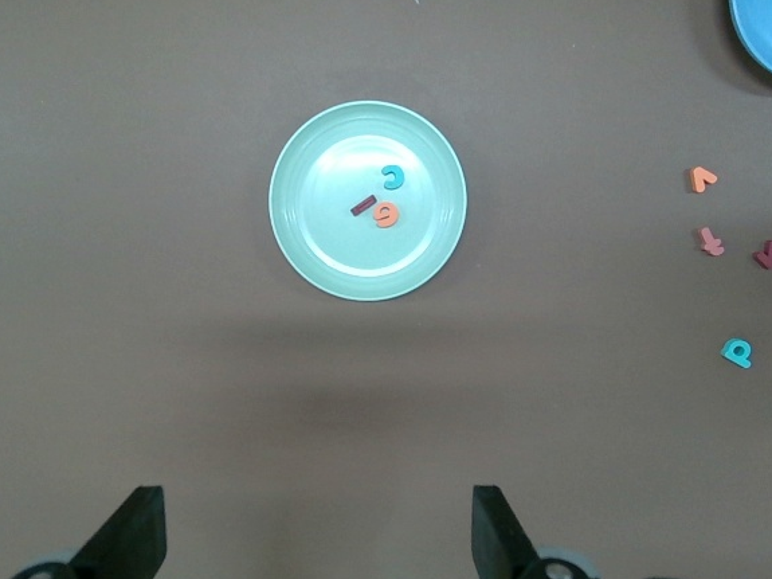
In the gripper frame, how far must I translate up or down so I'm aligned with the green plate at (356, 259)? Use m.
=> The gripper should go 0.070 meters up.
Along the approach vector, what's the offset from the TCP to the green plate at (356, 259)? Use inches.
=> That'd be 15.4 inches.
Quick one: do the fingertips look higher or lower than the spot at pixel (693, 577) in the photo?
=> In the photo, the fingertips appear higher than the spot at pixel (693, 577).
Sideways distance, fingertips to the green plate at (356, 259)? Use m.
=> 0.013 meters right.
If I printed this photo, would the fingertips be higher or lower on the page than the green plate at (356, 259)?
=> In the photo, the fingertips appear lower than the green plate at (356, 259).
